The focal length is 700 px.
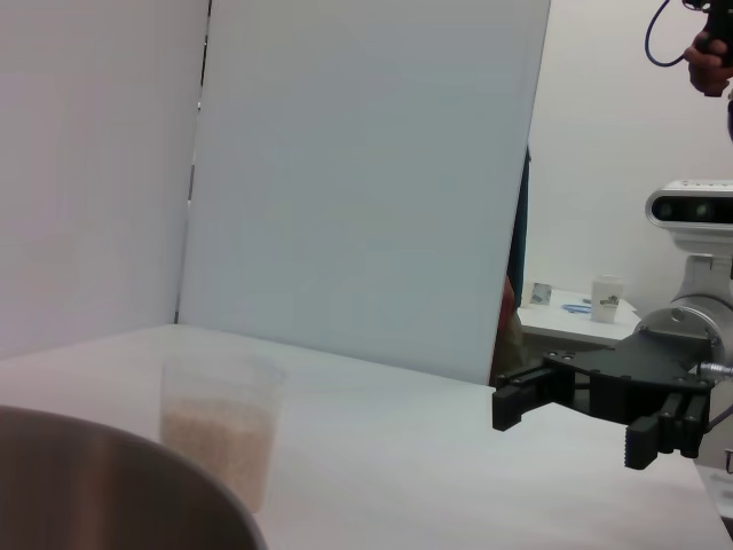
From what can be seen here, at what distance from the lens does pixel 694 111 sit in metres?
2.15

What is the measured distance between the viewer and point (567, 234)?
227.6 centimetres

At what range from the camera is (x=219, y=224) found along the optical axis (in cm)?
86.9

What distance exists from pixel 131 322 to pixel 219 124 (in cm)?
26.3

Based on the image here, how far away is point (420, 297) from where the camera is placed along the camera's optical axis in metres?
0.80

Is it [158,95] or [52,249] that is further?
[158,95]

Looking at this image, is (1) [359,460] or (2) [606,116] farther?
(2) [606,116]

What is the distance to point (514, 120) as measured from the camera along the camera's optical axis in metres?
0.77

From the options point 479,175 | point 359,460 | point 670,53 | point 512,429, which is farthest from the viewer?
point 670,53

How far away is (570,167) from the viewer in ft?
7.41

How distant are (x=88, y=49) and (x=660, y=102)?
1940 mm

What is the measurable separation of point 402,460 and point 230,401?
19.3cm

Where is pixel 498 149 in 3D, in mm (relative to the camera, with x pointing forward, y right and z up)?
(770, 154, 141)

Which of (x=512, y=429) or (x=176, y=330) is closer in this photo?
(x=512, y=429)

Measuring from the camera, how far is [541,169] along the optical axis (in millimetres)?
2284

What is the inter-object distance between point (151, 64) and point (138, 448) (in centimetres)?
53.6

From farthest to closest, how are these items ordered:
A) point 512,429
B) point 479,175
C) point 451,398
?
point 479,175
point 451,398
point 512,429

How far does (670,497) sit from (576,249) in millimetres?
1842

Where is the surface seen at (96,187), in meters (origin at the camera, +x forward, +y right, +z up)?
(0.712, -0.265, 0.092)

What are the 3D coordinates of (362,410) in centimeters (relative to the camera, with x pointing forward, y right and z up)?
(62.2, 0.3, -11.9)

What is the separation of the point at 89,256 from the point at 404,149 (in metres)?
0.36

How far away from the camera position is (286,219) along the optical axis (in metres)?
0.84

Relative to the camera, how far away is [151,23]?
75.1 cm
